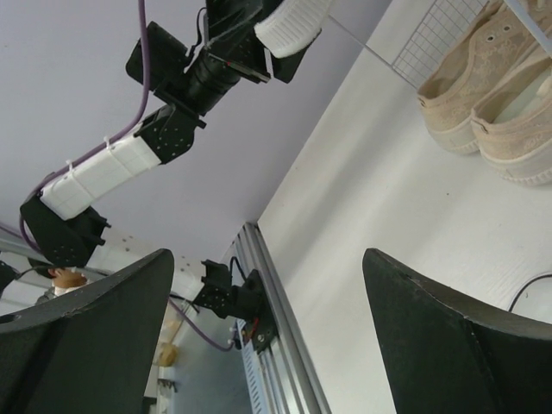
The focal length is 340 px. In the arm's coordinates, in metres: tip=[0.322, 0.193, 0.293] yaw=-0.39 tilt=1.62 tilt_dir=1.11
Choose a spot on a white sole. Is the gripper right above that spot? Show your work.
White sole: pixel (459, 140)
Going straight down, the gripper lands: right of the picture
Gap right in the picture: about 0.052 m (as if seen from straight overhead; perspective puts the point's pixel left of the landing spot)
Gap up in the picture: about 0.232 m
Picture right, in the arm's axes = (cos(yaw), sin(yaw)) = (cos(-0.39), sin(-0.39)) = (0.925, -0.380)
Picture up, in the arm's axes = (-sin(yaw), cos(yaw)) = (0.380, 0.925)
Move = gap right * picture right + gap up * picture up = 0.052 * (0.925, -0.380) + 0.232 * (0.380, 0.925) = (0.136, 0.195) m
New position = tip + move = (0.322, 0.193) + (0.136, 0.195) = (0.458, 0.388) m
Distance to move = sqrt(0.136^2 + 0.195^2) = 0.238 m
Lined up (within 0.02 m)? 0.238 >= 0.02, so no
